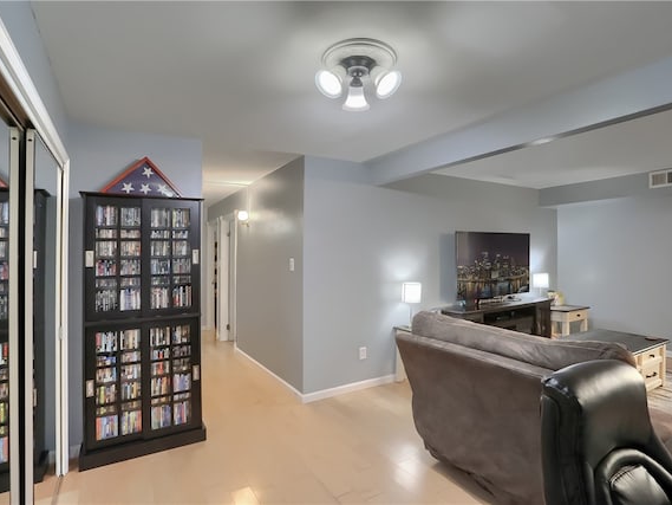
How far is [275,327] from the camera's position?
13.8ft

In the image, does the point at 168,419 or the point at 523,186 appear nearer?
the point at 168,419

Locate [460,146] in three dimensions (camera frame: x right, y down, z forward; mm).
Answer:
(957, -816, 2968)

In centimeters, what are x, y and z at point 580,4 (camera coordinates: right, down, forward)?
(92, -93, 143)

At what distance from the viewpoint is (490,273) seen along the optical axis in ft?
15.8

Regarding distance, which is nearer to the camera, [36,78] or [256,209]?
[36,78]

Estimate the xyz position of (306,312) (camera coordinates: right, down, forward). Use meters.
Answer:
(-0.27, 0.56, 3.65)

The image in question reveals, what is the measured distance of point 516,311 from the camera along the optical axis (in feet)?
15.6

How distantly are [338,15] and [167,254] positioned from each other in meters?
2.10

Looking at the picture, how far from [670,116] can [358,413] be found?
3.25 m

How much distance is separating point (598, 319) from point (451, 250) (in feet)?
9.32

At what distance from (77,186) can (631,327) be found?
6551 mm

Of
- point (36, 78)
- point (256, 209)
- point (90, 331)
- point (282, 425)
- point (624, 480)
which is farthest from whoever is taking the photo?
point (256, 209)

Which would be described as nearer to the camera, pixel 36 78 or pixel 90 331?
pixel 36 78

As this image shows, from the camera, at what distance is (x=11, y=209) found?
4.91 ft

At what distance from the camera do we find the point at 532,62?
187 centimetres

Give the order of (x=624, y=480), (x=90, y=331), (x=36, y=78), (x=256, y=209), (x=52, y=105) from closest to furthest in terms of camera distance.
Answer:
(x=624, y=480), (x=36, y=78), (x=52, y=105), (x=90, y=331), (x=256, y=209)

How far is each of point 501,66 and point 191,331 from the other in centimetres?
267

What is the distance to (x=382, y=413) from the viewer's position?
3.33 m

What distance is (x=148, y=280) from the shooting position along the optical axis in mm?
2840

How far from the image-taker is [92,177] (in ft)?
9.42

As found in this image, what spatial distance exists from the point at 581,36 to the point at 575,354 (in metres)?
1.38

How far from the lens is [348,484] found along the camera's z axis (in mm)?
2305
